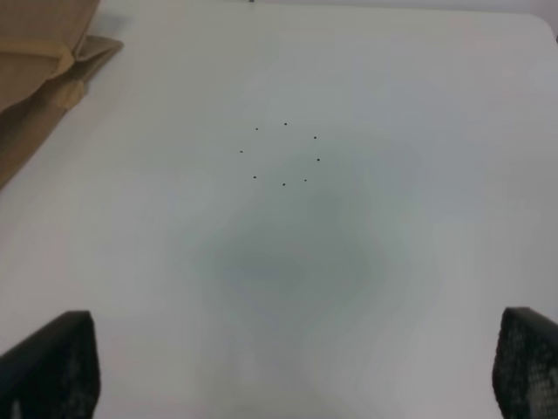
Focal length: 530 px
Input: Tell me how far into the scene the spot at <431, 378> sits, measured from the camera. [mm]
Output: 385 millimetres
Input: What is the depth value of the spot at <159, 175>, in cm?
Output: 49.9 centimetres
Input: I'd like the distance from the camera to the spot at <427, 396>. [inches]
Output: 14.8 inches
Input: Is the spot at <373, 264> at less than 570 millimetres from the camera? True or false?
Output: true
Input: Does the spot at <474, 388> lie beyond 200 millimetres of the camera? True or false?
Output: true
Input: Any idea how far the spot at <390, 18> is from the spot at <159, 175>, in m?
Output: 0.378 metres
